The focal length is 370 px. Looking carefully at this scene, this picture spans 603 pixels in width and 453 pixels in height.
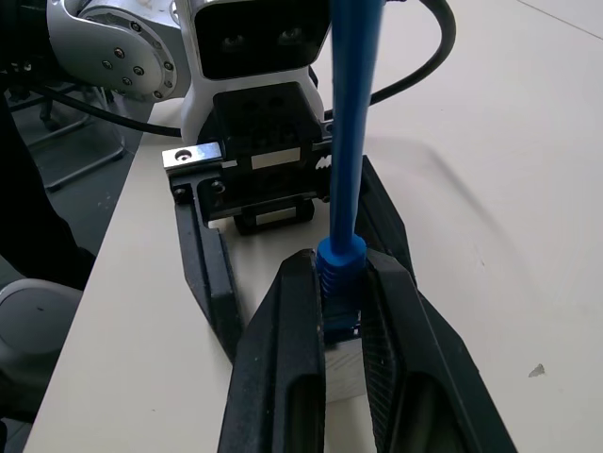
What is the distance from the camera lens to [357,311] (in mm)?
89

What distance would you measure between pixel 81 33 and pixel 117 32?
23 millimetres

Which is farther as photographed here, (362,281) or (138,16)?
(138,16)

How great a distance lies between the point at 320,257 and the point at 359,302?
1.5cm

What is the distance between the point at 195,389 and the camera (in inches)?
5.28

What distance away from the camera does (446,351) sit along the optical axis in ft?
0.209

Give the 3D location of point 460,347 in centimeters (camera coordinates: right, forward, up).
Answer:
(2.9, 6.5, -2.1)

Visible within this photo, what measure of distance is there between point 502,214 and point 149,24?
0.674 feet

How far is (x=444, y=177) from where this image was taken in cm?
20.8

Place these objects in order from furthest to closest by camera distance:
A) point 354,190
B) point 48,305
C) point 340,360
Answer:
1. point 48,305
2. point 340,360
3. point 354,190

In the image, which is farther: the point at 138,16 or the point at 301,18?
the point at 138,16

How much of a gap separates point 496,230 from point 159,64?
0.197 meters

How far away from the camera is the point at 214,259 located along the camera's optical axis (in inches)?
4.68

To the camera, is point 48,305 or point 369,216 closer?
point 369,216

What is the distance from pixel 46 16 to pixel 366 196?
20.3cm

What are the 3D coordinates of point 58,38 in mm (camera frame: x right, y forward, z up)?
(-133, 205, 105)

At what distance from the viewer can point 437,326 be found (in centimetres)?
6.8

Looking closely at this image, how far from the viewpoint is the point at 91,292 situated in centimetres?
17.0

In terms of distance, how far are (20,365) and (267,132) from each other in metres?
0.295

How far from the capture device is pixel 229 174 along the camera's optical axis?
0.135 metres

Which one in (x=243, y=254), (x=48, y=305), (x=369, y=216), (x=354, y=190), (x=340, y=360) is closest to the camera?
(x=354, y=190)

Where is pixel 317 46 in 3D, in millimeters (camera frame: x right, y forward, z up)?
(7, 125, 60)

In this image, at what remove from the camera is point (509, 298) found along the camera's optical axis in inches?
6.03
